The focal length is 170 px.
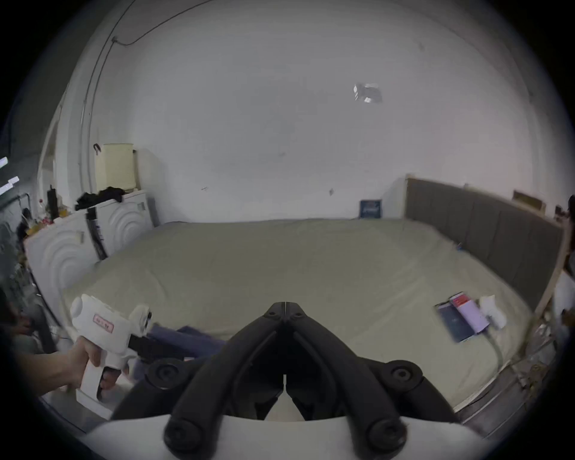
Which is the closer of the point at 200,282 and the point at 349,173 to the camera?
the point at 200,282

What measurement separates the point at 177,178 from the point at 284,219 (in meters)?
0.986

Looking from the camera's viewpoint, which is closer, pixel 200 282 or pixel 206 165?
pixel 200 282

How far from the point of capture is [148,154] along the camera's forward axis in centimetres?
113.4

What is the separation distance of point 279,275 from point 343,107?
117.1 cm

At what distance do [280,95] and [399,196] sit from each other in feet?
3.822

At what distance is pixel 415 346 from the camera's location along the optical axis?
0.794ft

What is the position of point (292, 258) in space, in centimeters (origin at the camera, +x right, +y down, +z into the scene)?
(2.0, 11.0, 64.9)

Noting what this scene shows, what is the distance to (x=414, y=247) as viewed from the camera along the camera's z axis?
2.031ft

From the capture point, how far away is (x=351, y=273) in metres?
0.530

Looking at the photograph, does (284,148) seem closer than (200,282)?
No

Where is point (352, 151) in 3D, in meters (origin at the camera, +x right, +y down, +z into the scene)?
(0.454, -0.554, 1.058)

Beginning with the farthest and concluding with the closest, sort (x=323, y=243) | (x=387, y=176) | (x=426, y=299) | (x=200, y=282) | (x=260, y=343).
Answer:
(x=387, y=176) > (x=323, y=243) > (x=200, y=282) > (x=426, y=299) > (x=260, y=343)

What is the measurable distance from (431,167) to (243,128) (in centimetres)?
152.5

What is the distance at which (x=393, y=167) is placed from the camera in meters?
1.062

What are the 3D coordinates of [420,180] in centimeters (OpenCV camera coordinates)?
(85.0, -31.7, 83.9)

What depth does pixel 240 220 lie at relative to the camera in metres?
1.285

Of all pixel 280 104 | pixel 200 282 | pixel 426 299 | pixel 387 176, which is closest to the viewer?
pixel 426 299

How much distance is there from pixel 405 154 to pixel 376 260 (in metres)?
0.995

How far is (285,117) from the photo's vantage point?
1.013 meters

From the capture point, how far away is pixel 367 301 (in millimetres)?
404

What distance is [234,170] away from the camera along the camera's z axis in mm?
1162

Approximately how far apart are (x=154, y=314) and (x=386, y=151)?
1.536 meters
